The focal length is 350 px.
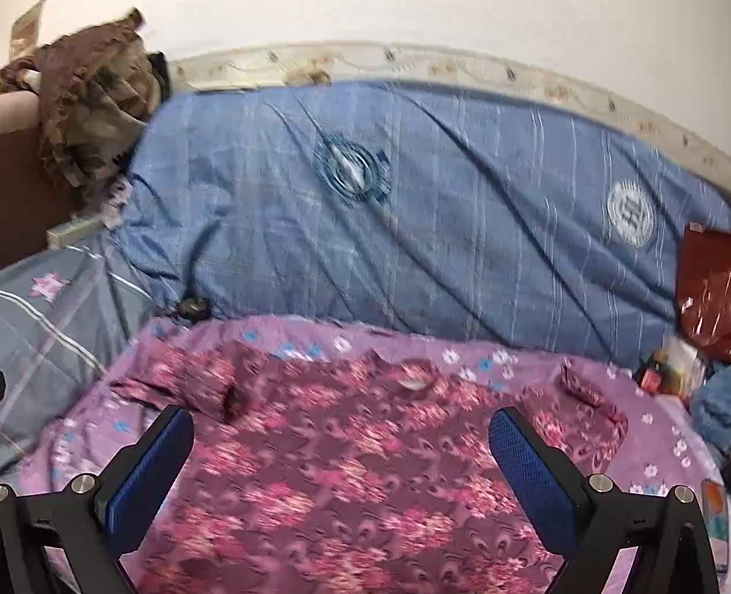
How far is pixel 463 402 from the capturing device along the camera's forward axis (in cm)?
49.4

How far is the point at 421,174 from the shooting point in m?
0.593

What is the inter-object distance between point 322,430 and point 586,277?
52.7cm

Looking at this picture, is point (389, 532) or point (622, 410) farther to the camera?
point (622, 410)

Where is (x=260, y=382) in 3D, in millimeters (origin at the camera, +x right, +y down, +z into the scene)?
(-148, 121, 478)

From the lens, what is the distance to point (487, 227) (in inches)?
23.21

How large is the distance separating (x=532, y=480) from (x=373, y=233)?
553 mm

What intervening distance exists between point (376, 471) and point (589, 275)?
503mm

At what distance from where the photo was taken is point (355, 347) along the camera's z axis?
58.6cm

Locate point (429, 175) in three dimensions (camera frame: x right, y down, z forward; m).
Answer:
(0.114, -0.213, 0.591)

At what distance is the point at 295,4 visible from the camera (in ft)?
2.290

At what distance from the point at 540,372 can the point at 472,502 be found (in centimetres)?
29.6

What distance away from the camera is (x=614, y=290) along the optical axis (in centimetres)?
56.2

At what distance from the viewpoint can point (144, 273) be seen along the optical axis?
0.633 metres

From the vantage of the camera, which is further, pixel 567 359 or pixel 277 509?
pixel 567 359

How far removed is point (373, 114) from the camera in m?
0.596

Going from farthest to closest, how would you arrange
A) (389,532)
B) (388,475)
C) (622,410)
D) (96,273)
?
(96,273) > (622,410) > (388,475) > (389,532)

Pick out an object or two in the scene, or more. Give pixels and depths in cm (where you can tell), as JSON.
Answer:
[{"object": "maroon floral garment", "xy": [332, 486], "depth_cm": 35.0}, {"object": "lilac sheet", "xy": [665, 429]}]
